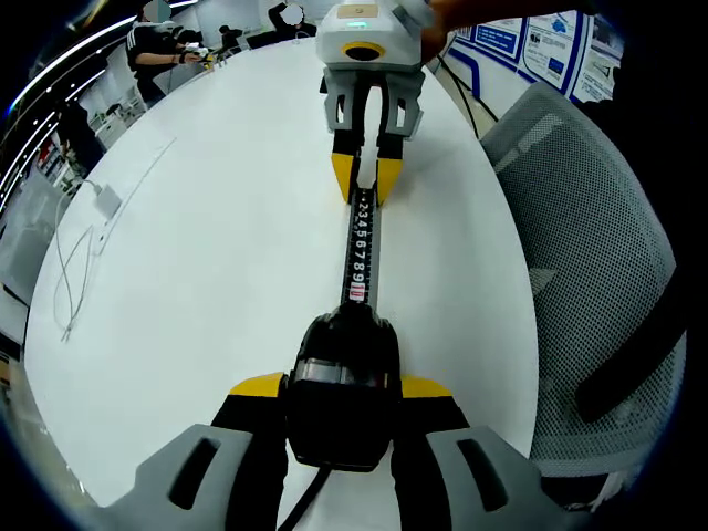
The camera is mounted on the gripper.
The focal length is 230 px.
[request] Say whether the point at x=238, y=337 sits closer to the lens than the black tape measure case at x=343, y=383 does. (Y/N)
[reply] N
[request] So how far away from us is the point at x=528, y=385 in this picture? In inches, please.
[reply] around 5.5 inches
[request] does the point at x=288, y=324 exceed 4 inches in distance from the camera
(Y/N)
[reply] Y
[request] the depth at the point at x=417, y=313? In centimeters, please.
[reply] around 17.3 centimeters
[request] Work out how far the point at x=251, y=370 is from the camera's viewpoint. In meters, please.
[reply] around 0.154 meters
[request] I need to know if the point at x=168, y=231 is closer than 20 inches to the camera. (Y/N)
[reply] Y
